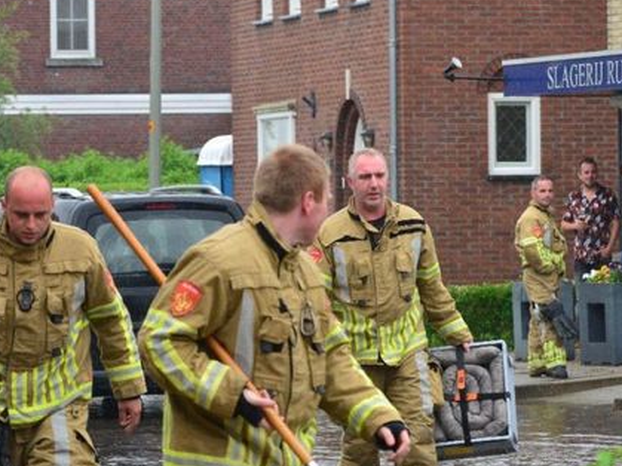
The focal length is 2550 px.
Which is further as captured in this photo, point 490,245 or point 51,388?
point 490,245

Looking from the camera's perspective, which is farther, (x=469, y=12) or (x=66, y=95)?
(x=66, y=95)

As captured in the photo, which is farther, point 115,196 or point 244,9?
point 244,9

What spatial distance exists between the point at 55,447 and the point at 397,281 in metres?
2.08

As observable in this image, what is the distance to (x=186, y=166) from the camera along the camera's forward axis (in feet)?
150

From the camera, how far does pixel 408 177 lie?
31090 millimetres

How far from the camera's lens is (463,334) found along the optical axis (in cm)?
1088

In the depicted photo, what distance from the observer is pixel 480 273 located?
3131cm

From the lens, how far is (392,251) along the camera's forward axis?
1080 cm

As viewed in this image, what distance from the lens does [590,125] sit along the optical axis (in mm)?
31572

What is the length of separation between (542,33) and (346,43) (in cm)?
284

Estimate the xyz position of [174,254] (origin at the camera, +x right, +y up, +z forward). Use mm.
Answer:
(-957, -151, 17928)

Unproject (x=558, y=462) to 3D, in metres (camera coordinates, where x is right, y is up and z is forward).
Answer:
(1.51, -1.40, 15.55)

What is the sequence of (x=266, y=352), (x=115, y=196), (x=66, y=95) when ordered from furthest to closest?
(x=66, y=95), (x=115, y=196), (x=266, y=352)

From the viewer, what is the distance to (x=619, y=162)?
27.3 m

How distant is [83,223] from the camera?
17.8m

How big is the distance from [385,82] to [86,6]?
2187 centimetres

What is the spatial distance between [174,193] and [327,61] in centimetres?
1523

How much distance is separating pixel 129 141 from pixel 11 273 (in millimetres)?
43135

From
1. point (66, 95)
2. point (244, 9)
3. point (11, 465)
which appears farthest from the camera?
point (66, 95)

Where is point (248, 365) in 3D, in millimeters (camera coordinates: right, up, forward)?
(-186, -396, 7605)

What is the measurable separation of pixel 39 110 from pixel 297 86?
17993mm

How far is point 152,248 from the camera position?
58.5 feet
